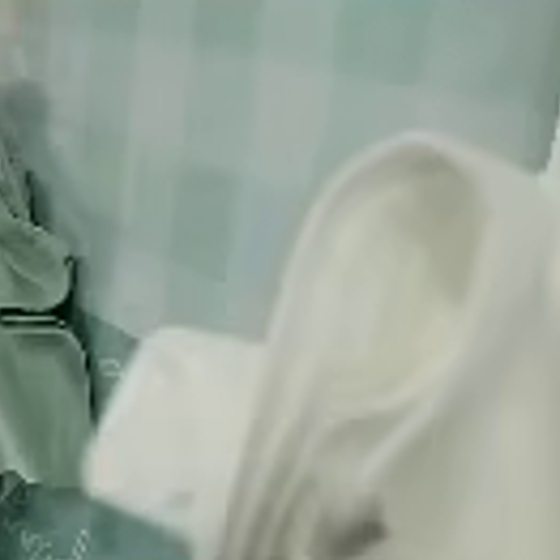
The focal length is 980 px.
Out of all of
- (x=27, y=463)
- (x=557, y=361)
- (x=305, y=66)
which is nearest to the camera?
(x=557, y=361)

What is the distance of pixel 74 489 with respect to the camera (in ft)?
1.61

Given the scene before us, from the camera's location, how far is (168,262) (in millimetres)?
410

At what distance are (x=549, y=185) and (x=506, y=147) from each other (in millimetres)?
25

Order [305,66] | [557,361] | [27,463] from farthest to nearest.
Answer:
[27,463] → [305,66] → [557,361]

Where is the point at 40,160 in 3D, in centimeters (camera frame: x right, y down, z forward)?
(-12.2, -6.0, 50.3)

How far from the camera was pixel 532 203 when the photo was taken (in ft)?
0.82

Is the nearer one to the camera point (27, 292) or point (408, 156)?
point (408, 156)

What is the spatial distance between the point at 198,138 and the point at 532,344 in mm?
185

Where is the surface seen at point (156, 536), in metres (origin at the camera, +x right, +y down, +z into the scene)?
(-0.056, 0.115, 0.430)

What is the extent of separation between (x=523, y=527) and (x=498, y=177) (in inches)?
3.52

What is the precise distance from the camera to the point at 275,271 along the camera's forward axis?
35.2cm

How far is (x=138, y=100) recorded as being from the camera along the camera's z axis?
0.42 m

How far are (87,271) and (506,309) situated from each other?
0.27 metres

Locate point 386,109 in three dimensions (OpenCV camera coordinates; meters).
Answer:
(0.032, -0.051, 0.306)

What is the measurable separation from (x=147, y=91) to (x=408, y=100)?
152 mm

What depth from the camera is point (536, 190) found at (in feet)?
0.83

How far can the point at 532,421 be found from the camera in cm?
24.5

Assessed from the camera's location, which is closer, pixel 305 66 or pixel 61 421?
pixel 305 66

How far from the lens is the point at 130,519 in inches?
17.59

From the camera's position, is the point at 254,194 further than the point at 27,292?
No

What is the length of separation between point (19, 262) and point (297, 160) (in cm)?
20.5

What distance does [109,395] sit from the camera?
459 mm
